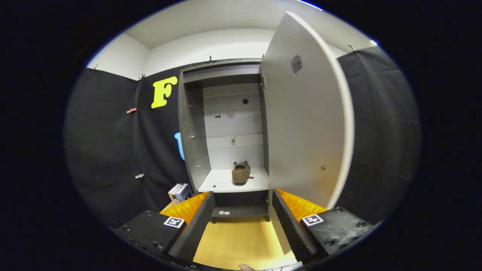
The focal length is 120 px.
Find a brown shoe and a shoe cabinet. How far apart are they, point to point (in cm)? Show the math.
Brown shoe: at (241, 172), depth ≈ 57.4 cm
Shoe cabinet: at (194, 143), depth ≈ 56.7 cm
Gap in the image plane ≈ 28.0 cm
Depth gap = 57.4 - 56.7 = 0.7 cm
Distance = √(gap in the image plane² + depth gap²) = √(28.0² + 0.7²) = 28.0 cm
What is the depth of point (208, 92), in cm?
72.7
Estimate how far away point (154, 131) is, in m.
0.89
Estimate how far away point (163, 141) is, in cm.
91.1
